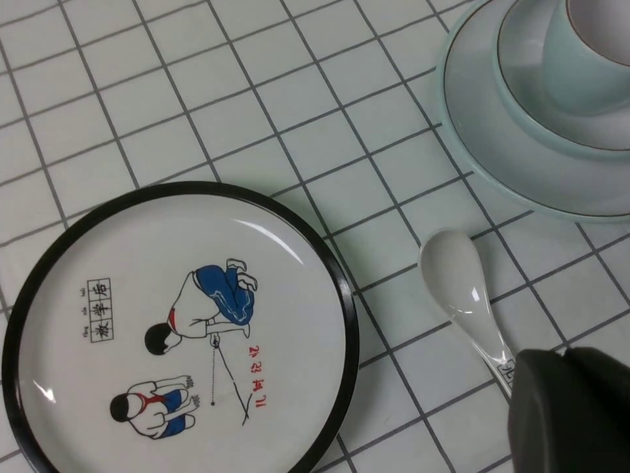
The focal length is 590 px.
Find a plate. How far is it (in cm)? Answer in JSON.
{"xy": [182, 342], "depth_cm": 33.5}
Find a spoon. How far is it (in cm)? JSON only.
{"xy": [450, 261], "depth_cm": 34.7}
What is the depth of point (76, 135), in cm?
38.2
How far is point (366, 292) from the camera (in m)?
0.354
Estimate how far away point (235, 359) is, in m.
0.333
